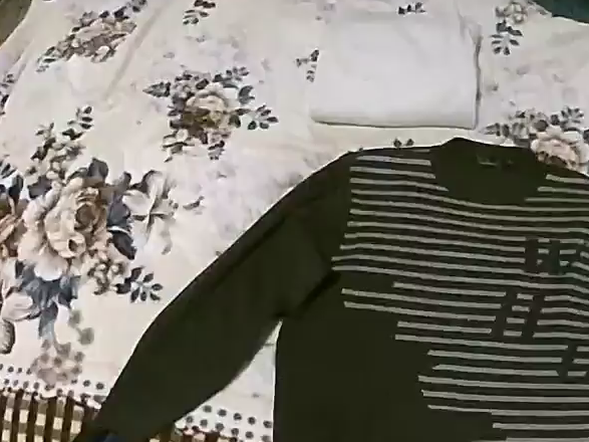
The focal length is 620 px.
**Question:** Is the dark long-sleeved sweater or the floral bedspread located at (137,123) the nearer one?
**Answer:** dark long-sleeved sweater

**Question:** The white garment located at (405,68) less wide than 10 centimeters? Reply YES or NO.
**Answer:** NO

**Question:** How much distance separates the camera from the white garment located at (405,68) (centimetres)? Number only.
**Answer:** 94.8

